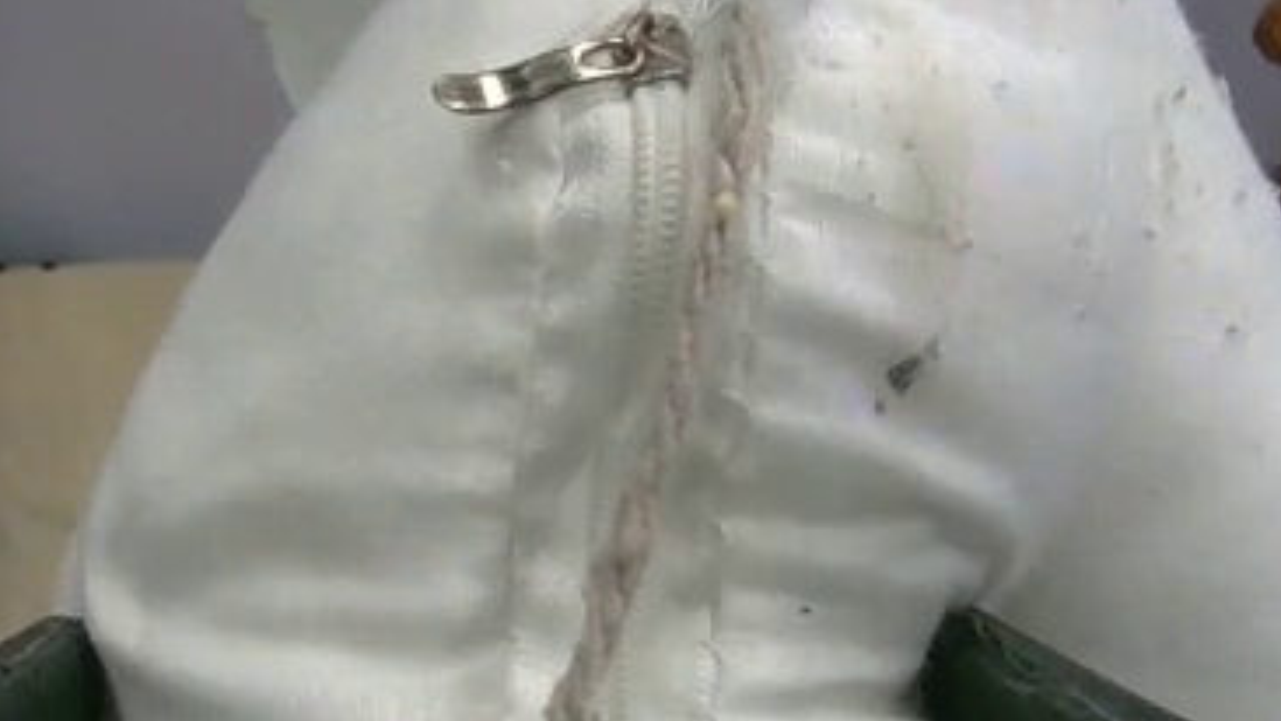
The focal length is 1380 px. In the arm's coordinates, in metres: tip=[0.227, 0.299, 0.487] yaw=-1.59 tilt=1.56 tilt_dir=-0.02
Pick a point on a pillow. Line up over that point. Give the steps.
Pillow: at (764, 264)
Going straight down, the gripper lands at: (509, 637)
Offset right in the picture ≈ 0.017 m
Offset up in the picture ≈ 0.011 m
Picture right, in the arm's axes = (cos(yaw), sin(yaw)) = (cos(-1.59), sin(-1.59)) = (-0.019, -1.000)
Picture up, in the arm's axes = (-sin(yaw), cos(yaw)) = (1.000, -0.019)
Move = offset right × picture right + offset up × picture up = 0.017 × (-0.019, -1.000) + 0.011 × (1.000, -0.019) = (0.011, -0.017) m
Target = tip + move = (0.227, 0.299) + (0.011, -0.017) = (0.238, 0.282) m
Length of the move = √(0.011² + (-0.017)²) = 0.02025 m
Already lined up (within 0.02 m)? 0.02025 ≥ 0.02, so no
